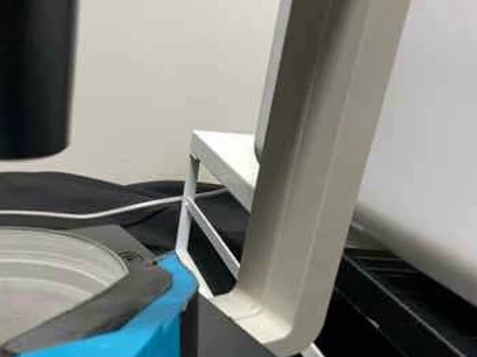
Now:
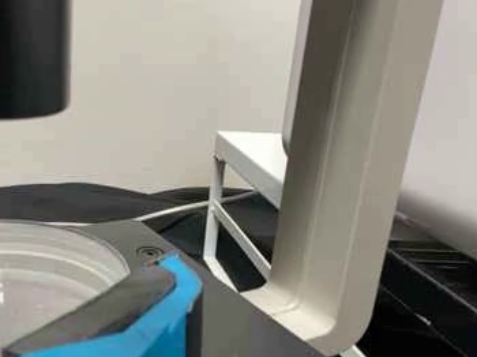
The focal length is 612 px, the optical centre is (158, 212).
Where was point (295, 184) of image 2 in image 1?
[264, 197]
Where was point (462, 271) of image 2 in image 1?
[406, 280]
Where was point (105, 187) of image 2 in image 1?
[81, 176]
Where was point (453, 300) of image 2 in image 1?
[398, 306]
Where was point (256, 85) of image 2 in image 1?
[231, 82]
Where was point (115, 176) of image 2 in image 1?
[90, 166]
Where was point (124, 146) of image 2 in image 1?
[101, 137]
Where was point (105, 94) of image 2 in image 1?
[84, 85]
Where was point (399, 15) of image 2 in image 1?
[357, 67]
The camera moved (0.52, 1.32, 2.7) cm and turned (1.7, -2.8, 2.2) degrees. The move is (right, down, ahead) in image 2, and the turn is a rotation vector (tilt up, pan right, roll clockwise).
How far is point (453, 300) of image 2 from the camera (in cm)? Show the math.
Match in image 1: (398, 306)
Lens distortion: small
With the camera's turn undone = (398, 306) rotated by (-1.7, 2.8, -2.2) degrees = (438, 317)
Parallax in y = 317 - 300 = 17 px
Pixels from centre = 317 - 212 = 105 px
Depth = (focal length · move down - pixels from centre · move ahead) / parallax = (612 · 1.32 - 105 · 2.7) / 17 = (807.84 - 283.5) / 17 = 524.34 / 17 = 30.8 cm
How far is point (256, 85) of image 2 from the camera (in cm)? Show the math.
Match in image 1: (231, 82)
Lens distortion: small
With the camera's turn undone = (231, 82) rotated by (-1.7, 2.8, -2.2) degrees = (256, 97)
Parallax in y = 97 - 85 = 12 px
Pixels from centre = 97 - 212 = -115 px
Depth = (focal length · move down - pixels from centre · move ahead) / parallax = (612 · 1.32 - (-115) · 2.7) / 12 = (807.84 - (-310.5)) / 12 = 1118.34 / 12 = 93.2 cm
